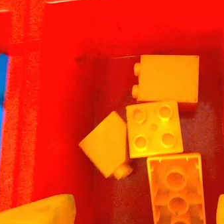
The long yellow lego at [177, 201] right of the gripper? Yes.
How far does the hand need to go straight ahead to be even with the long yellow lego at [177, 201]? Approx. 0.046 m.
